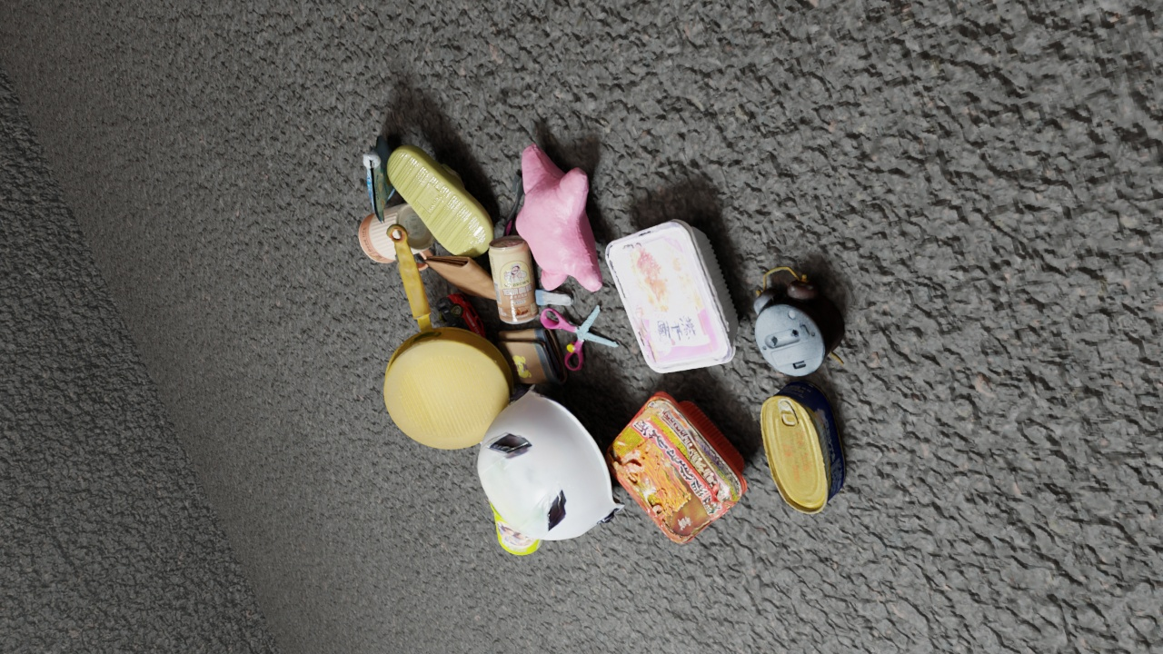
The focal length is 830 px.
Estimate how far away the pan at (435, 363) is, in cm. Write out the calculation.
Opposite edges: (404, 228), (399, 428)
Real size: about 30.1 cm
Apparent size = sqrt((404 - 399)^2 + (428 - 228)^2) = 200 px
Depth = focal length * real size / apparent size = 830 * 30.1 / 200 = 124.9 cm
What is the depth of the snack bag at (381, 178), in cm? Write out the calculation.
Opposite edges: (378, 136), (381, 221)
Real size: about 12.7 cm
Apparent size = sqrt((381 - 378)^2 + (221 - 136)^2) = 85 px
Depth = focal length * real size / apparent size = 830 * 12.7 / 85 = 124.0 cm
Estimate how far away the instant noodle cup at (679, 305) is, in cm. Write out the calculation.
Opposite edges: (650, 227), (701, 368)
Real size: about 17.7 cm
Apparent size = sqrt((701 - 650)^2 + (368 - 227)^2) = 150 px
Depth = focal length * real size / apparent size = 830 * 17.7 / 150 = 97.9 cm
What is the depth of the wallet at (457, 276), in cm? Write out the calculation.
Opposite edges: (429, 257), (496, 299)
Real size: about 11.8 cm
Apparent size = sqrt((496 - 429)^2 + (299 - 257)^2) = 79 px
Depth = focal length * real size / apparent size = 830 * 11.8 / 79 = 124.0 cm
